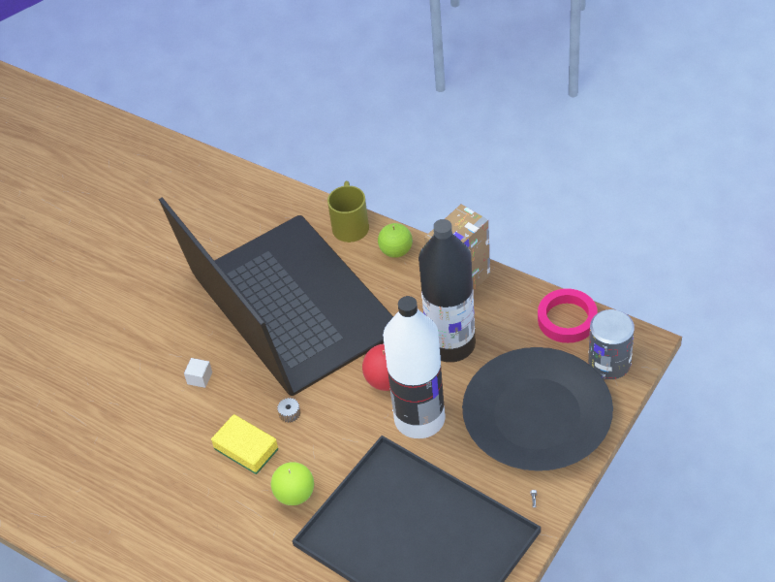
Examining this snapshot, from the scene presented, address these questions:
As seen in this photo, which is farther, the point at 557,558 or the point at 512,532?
the point at 557,558

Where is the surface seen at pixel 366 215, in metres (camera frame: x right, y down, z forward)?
(-0.040, -0.143, 2.691)

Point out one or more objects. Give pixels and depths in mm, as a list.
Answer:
- gear (289, 410): 2442 mm
- laptop (290, 300): 2610 mm

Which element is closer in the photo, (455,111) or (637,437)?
(637,437)

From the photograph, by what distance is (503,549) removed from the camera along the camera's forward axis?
7.408 feet

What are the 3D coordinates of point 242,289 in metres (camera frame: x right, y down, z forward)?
(-0.270, -0.003, 2.635)

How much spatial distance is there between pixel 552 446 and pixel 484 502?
0.16 meters

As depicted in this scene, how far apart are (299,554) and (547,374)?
0.54 metres

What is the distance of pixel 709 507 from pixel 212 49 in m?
2.07

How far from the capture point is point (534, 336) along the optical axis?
2.53m

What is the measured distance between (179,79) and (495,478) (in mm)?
2226

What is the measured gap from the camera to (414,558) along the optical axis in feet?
7.42

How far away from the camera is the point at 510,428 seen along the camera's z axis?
7.884 feet

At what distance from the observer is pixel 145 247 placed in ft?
8.99

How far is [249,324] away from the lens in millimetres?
2411

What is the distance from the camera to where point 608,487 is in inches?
125.90

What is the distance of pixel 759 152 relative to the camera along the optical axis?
3823 millimetres

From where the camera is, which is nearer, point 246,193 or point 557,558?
point 246,193
